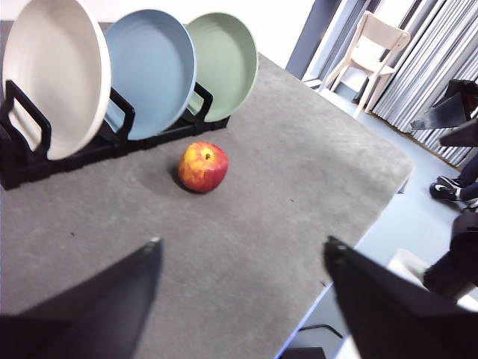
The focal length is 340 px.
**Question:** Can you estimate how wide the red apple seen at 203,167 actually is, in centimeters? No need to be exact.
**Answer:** 7

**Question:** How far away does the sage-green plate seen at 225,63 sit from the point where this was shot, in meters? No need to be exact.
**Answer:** 0.64

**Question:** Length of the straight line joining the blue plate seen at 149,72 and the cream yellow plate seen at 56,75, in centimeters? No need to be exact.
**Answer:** 13

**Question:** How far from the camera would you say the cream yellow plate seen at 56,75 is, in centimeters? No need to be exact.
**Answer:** 46

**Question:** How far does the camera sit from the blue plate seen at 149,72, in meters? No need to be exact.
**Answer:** 0.53

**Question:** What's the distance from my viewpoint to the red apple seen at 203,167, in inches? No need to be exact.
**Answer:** 19

